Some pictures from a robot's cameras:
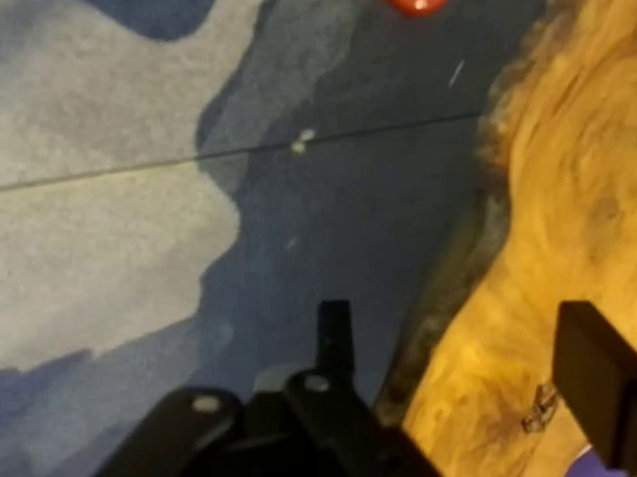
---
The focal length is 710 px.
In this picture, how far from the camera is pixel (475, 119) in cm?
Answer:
The depth is 20.8 cm.
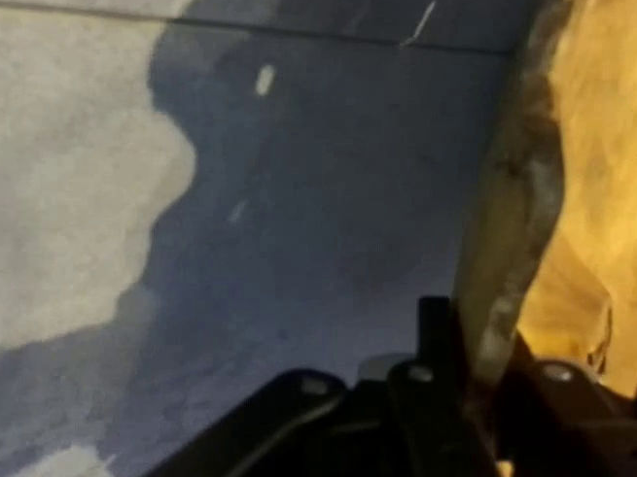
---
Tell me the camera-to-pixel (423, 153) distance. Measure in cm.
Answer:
Its depth is about 21.6 cm.
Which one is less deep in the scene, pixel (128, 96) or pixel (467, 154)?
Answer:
Pixel (128, 96), it seems.
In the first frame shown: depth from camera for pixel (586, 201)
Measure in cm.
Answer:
Roughly 25.1 cm.
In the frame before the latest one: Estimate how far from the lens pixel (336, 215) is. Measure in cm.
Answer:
Looks like 18.4 cm.
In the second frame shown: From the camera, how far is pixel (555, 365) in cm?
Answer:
Looks like 12.8 cm.
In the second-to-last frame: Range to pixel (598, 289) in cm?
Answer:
I'd say 28.3 cm.
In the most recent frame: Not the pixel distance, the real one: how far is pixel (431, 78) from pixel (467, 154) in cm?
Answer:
Best guess: 4.4 cm.
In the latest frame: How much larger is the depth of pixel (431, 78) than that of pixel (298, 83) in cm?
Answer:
It's 3.8 cm farther away.
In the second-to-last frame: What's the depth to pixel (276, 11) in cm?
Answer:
Somewhere near 14.7 cm.
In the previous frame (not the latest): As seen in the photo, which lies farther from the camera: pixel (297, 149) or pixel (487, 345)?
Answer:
That would be pixel (487, 345).
